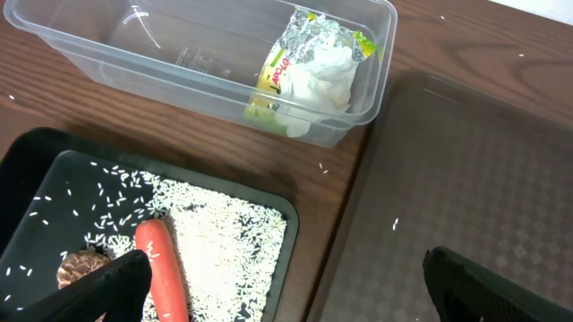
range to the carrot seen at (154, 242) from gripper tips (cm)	20.3
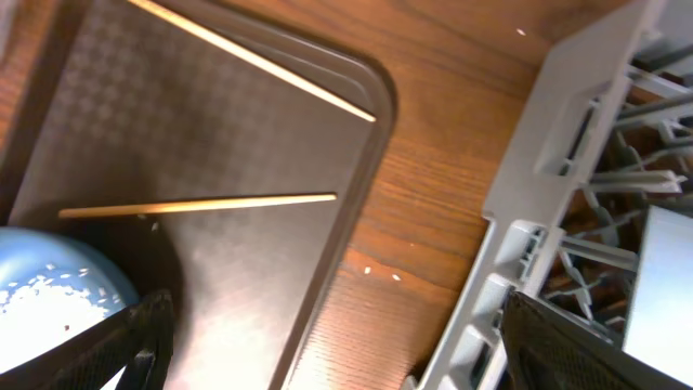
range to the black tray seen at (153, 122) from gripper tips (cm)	28.8
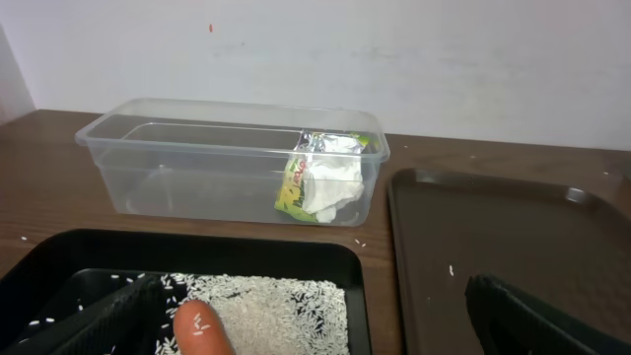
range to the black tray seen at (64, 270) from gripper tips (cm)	29.2
